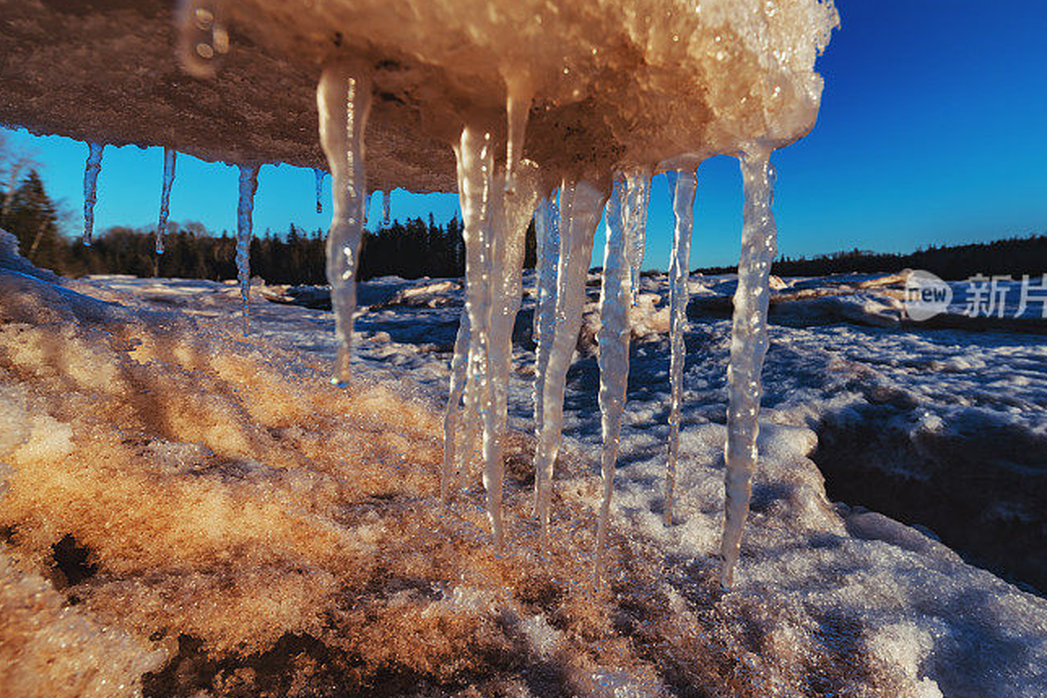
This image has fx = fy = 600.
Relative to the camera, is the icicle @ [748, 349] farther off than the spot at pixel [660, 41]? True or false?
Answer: true
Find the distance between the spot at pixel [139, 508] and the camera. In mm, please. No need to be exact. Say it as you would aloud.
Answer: two hundred ninety millimetres
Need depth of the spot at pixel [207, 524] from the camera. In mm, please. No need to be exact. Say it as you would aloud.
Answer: two hundred ninety-nine millimetres
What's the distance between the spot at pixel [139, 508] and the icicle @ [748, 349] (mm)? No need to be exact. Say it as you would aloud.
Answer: three hundred eight millimetres
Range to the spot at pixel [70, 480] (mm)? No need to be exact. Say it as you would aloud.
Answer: two hundred eighty-one millimetres
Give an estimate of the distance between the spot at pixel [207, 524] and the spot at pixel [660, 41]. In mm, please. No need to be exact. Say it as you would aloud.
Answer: three hundred thirteen millimetres
